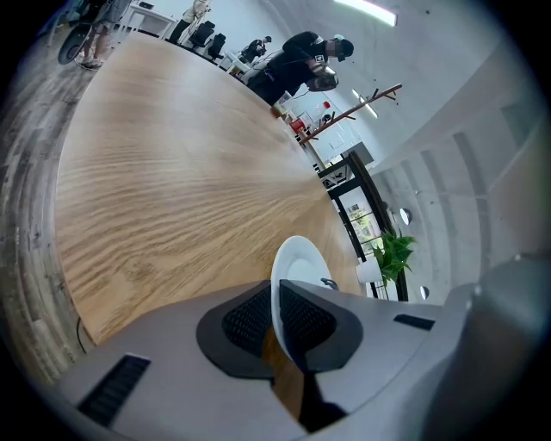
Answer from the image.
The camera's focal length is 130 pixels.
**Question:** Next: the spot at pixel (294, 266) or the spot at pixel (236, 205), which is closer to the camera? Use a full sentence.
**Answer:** For the spot at pixel (294, 266) versus the spot at pixel (236, 205), closer to the camera is the spot at pixel (236, 205).

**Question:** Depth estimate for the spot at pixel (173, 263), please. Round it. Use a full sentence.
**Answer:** From where the picture was taken, the spot at pixel (173, 263) is about 6 cm away.

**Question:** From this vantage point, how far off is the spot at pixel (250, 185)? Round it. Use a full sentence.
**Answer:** The spot at pixel (250, 185) is at a depth of 16 cm.

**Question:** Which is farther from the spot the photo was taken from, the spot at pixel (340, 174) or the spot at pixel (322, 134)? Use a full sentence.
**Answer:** Checking the spot at pixel (340, 174) against the spot at pixel (322, 134), the farther from the camera turns out to be the spot at pixel (322, 134).

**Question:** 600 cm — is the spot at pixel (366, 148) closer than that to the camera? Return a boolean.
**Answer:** true

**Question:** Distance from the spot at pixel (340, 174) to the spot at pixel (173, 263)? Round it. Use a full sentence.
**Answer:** The spot at pixel (173, 263) and the spot at pixel (340, 174) are 98 cm apart.

